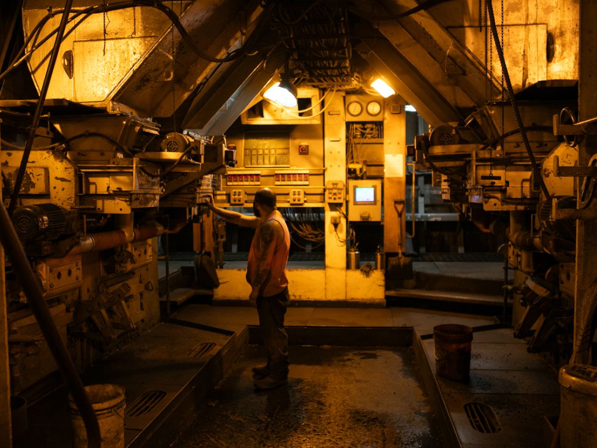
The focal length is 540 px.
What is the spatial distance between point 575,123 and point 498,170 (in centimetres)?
204

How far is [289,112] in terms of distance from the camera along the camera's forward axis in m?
7.47

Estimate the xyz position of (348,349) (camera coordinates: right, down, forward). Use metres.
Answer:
(0.60, 1.50, 6.49)

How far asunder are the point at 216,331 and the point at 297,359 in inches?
37.9

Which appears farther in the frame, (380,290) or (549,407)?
(380,290)

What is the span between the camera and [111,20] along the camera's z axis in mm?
4565

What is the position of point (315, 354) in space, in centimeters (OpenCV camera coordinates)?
(19, 151, 628)

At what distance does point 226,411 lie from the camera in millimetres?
4612

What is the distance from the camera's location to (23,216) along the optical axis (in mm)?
3544

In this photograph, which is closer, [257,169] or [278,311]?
[278,311]

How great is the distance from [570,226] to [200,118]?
14.2 feet

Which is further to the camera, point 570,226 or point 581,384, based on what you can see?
point 570,226

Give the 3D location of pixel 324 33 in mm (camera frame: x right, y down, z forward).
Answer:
(241, -1756, 5023)

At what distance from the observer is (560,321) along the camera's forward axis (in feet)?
13.2

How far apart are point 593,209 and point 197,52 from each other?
332 cm

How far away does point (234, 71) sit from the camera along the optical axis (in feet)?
21.5

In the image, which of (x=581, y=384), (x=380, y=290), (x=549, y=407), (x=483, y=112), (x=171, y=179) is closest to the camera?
(x=581, y=384)

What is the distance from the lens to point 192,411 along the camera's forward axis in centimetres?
452

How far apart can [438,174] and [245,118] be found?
280cm

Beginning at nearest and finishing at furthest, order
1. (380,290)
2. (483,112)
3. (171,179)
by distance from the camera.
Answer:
(483,112) → (171,179) → (380,290)

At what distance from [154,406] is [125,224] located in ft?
6.08

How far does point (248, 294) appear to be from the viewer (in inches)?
306

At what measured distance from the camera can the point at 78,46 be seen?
15.1 ft
